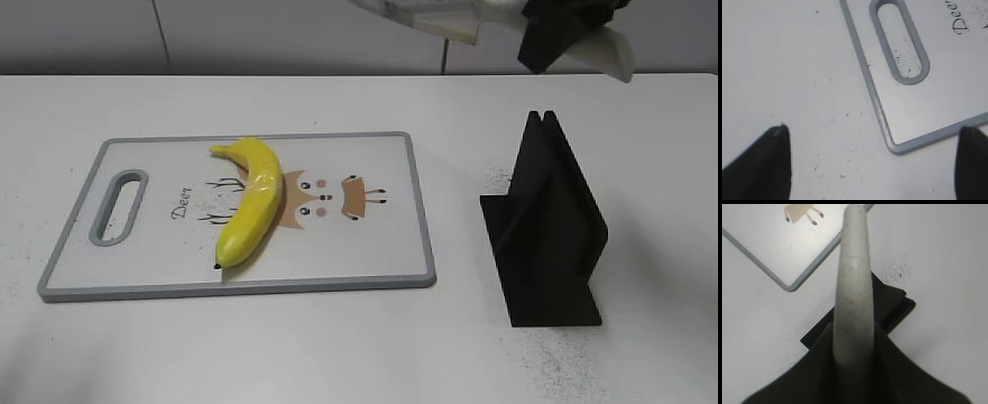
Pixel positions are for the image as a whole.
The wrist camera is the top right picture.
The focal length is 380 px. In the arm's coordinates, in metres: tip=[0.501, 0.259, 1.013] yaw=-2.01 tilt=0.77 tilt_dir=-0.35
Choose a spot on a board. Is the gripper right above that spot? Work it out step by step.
Board: pixel (941, 72)
Spot straight below the gripper: (891, 199)
Error right in the picture ≈ 0.053 m
Error up in the picture ≈ 0.116 m
Picture right, in the arm's axes = (cos(yaw), sin(yaw)) = (cos(-2.01), sin(-2.01)) = (-0.425, -0.905)
Picture up, in the arm's axes = (-sin(yaw), cos(yaw)) = (0.905, -0.425)
Move = error right · picture right + error up · picture up = 0.053 · (-0.425, -0.905) + 0.116 · (0.905, -0.425) = (0.082, -0.097) m
Goal = tip + move = (0.501, 0.259) + (0.082, -0.097) = (0.583, 0.162) m
Length of the move = √(0.082² + (-0.097)²) = 0.127 m
Lined up (within 0.02 m)? 0.127 ≥ 0.02, so no
